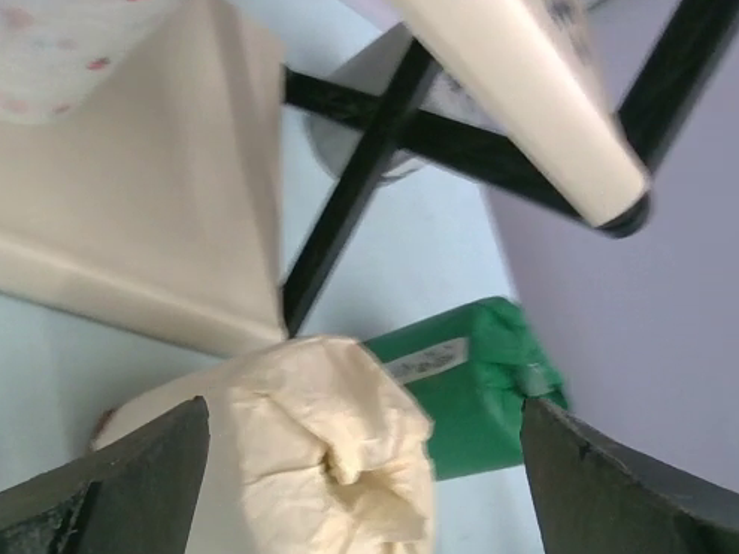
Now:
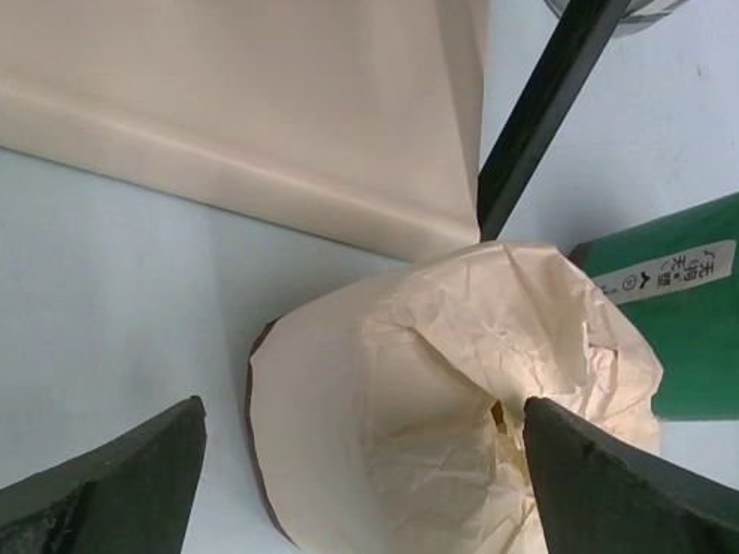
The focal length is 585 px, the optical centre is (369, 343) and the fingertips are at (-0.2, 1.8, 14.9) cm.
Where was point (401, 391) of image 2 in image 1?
[262, 441]
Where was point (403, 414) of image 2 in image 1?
[265, 458]
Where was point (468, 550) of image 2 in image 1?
out of view
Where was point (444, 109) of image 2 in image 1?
[250, 234]
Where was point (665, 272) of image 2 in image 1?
[419, 362]
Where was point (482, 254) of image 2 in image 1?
[306, 344]
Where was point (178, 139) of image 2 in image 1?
[33, 249]
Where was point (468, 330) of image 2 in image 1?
[304, 396]
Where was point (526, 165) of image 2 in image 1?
[318, 280]
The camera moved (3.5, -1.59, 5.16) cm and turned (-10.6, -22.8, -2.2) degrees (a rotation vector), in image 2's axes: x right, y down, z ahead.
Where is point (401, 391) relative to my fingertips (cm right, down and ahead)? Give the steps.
Match in image 1: (262, 441)
Lens distortion: small
Without the rotation = (262, 441) rotated by (10.6, 22.8, 2.2) degrees = (497, 331)
Shift in x = 497 - 401 = 96 px
Pixels from centre = 497 - 369 = 128 px
Depth = (focal length * move right - pixels from centre * move ahead) / shift = (585 * 3.5 - 128 * 5.16) / 96 = (2047.5 - 660.48) / 96 = 1387.02 / 96 = 14.4 cm
Right of the camera = (x - centre x) * depth / focal length = (401 - 369) * 14.4 / 585 = 0.8 cm
Down from the camera = (y - centre y) * depth / focal length = (391 - 343) * 14.4 / 585 = 1.2 cm
Offset = (right, down, depth) - fingertips = (0.8, 1.2, 14.4) - (-0.2, 1.8, 14.9) = (1.0, -0.6, -0.5) cm
Between the fingers? yes
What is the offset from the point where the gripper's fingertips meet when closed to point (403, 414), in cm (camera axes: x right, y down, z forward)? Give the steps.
Match in image 1: (265, 458)
Lens distortion: small
Without the rotation = (265, 458) rotated by (10.6, 22.8, 2.2) degrees = (499, 348)
Shift in x = 499 - 403 = 96 px
Pixels from centre = 499 - 369 = 130 px
Depth = (focal length * move right - pixels from centre * move ahead) / shift = (585 * 3.5 - 130 * 5.16) / 96 = (2047.5 - 670.8) / 96 = 1376.7 / 96 = 14.3 cm
Right of the camera = (x - centre x) * depth / focal length = (403 - 369) * 14.3 / 585 = 0.8 cm
Down from the camera = (y - centre y) * depth / focal length = (414 - 343) * 14.3 / 585 = 1.7 cm
Offset = (right, down, depth) - fingertips = (0.8, 1.7, 14.3) - (-0.2, 1.8, 14.9) = (1.0, -0.1, -0.6) cm
Between the fingers? yes
